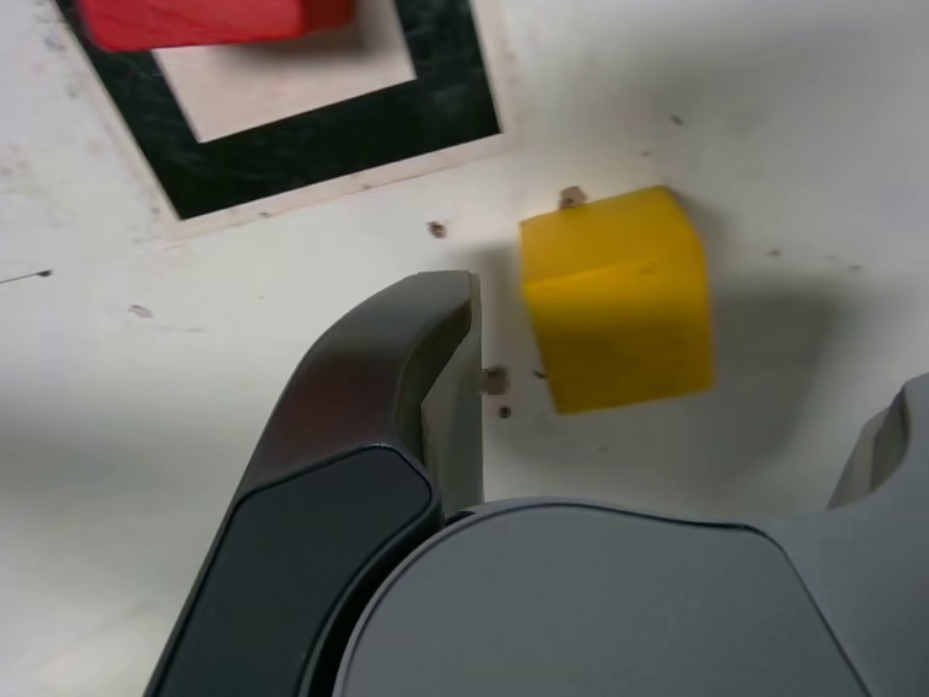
Q1. If x runs from the photo's left edge rightward, is the yellow block seen at (614, 267)'s x minus the small red solid block seen at (121, 25)'s x negative?
A1. no

Q2. Trimming one side off the image so that the small red solid block seen at (121, 25) is cut out, which side goes, the left or right?
A2. left

